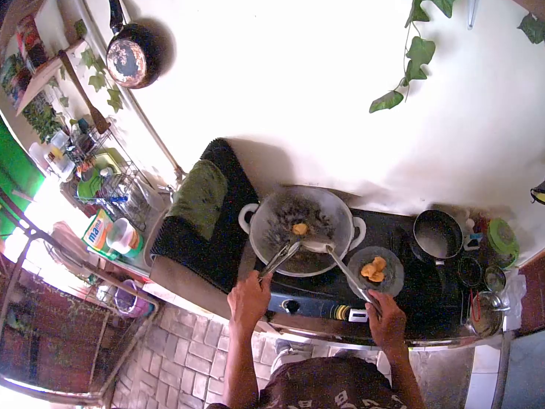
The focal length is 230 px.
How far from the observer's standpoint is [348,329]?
670 mm

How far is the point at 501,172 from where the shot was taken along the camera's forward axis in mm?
488

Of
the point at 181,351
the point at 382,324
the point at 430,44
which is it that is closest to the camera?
the point at 430,44

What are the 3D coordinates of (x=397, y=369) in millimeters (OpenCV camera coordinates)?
(282, 380, 363)

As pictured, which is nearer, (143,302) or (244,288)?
(244,288)

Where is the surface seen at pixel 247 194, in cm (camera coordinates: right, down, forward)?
(-8.2, -3.4, 74.5)

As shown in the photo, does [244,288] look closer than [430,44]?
No

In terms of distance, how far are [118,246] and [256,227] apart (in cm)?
67.5

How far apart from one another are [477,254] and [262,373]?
1352 mm

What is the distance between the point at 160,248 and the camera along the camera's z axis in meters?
0.483

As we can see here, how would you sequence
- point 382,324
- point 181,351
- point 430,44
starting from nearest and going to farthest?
point 430,44
point 382,324
point 181,351

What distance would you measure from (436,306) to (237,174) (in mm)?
837

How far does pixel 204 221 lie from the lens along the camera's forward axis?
0.585 metres

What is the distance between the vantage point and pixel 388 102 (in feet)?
1.201

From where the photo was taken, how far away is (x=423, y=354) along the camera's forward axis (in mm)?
1009

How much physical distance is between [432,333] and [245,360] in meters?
0.767

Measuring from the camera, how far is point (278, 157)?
2.456 feet

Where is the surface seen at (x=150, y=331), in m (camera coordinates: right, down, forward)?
(-1.038, 1.028, 1.483)

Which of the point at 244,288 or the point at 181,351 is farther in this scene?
the point at 181,351

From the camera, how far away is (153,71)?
1.450 feet

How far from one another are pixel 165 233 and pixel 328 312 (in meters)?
0.523

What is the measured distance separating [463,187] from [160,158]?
48.82 inches

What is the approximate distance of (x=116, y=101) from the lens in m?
0.602
